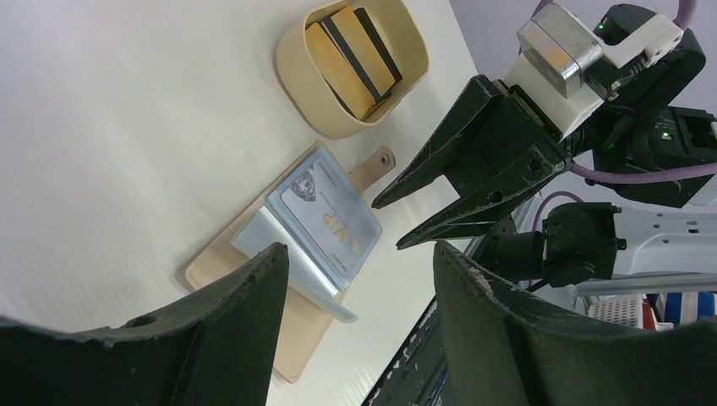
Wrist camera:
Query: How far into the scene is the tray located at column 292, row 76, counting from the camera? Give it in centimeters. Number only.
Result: 28.0
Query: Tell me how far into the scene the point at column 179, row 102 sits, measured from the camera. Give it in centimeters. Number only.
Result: 22.8
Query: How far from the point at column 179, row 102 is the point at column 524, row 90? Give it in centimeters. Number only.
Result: 22.5
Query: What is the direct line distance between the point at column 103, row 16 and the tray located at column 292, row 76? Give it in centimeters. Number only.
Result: 11.9
